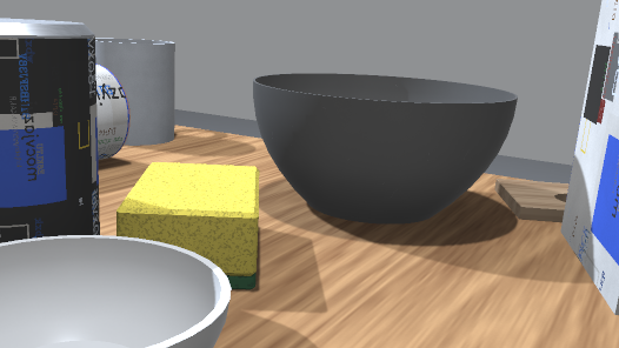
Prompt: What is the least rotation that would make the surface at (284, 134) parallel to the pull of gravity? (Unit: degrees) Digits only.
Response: 18

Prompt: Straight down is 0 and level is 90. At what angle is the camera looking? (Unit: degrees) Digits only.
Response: 77

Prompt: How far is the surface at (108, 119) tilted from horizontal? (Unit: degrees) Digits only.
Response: 89

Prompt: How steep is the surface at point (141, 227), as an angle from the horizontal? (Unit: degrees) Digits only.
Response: 90

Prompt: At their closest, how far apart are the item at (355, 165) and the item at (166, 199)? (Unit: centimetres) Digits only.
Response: 2

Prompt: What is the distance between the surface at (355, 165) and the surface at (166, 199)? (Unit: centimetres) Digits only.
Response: 11

